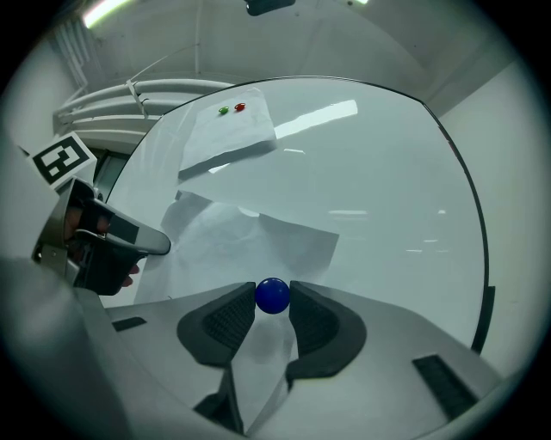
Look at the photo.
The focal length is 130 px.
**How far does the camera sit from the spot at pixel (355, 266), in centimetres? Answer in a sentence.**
It's about 11.7 cm away.

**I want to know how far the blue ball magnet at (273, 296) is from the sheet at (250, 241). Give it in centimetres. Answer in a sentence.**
That's roughly 6.6 cm.

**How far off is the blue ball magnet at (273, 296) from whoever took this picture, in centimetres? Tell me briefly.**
Looks like 9.6 cm.

